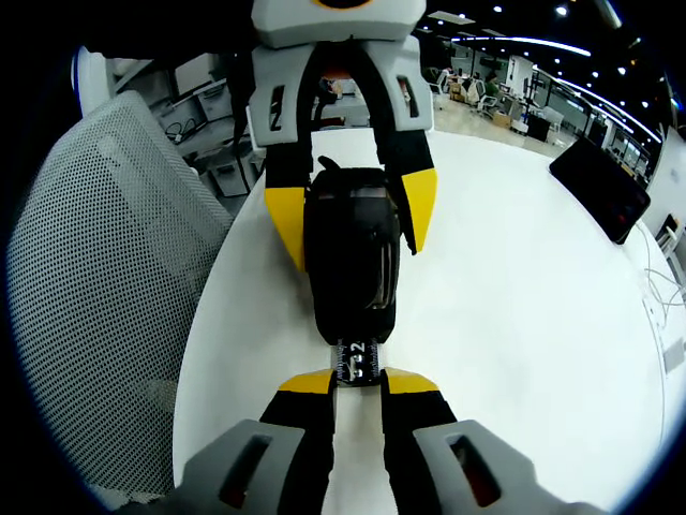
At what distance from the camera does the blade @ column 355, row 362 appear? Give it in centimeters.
11.8 cm
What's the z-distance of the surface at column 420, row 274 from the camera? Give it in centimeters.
17.0 cm
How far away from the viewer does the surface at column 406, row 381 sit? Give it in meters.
0.088 m
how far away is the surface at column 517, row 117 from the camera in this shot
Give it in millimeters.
2952 mm
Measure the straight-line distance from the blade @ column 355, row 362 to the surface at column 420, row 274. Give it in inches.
3.4 in
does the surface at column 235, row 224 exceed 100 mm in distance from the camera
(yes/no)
yes
